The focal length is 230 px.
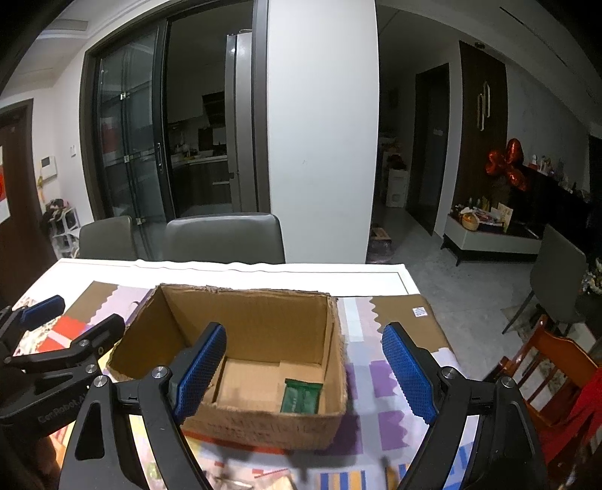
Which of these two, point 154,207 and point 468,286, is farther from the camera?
point 468,286

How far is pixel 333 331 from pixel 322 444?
0.130 m

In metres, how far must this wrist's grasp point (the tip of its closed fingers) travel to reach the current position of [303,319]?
0.158

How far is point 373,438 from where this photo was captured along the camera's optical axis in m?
0.230

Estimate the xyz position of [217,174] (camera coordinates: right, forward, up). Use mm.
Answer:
(-1269, 3071, 1244)

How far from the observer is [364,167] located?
46.65 inches

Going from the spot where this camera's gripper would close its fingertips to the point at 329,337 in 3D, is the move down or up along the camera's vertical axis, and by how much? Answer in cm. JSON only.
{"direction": "down", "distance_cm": 5.4}

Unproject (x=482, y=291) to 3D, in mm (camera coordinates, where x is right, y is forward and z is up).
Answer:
(1536, 1565, -279)

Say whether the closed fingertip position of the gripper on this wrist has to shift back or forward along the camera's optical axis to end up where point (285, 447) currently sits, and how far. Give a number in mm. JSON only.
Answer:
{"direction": "forward", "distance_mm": 79}

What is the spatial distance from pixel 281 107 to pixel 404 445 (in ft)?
4.391

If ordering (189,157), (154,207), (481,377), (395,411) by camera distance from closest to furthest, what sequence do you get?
(395,411)
(481,377)
(154,207)
(189,157)

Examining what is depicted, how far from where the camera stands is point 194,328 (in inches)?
12.03

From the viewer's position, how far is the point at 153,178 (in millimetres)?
1329

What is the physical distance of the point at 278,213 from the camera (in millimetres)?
1334

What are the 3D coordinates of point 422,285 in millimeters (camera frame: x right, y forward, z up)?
(948, 1688, -205)

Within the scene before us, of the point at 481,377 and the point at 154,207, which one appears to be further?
the point at 154,207

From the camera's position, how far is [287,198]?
1287 mm

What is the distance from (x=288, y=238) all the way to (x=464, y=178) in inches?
73.61

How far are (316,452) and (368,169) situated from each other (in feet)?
4.162

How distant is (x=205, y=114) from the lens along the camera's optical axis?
2790mm

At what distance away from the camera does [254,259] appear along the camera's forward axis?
63.1cm

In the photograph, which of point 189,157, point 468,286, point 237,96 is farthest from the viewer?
point 189,157

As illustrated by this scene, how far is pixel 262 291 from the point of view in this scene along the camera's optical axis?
26.8cm

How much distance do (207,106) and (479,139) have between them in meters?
3.526

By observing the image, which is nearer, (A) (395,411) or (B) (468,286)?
(A) (395,411)

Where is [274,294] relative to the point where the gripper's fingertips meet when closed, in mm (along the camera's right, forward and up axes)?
(-36, 138, -4)

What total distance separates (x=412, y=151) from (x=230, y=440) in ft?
11.484
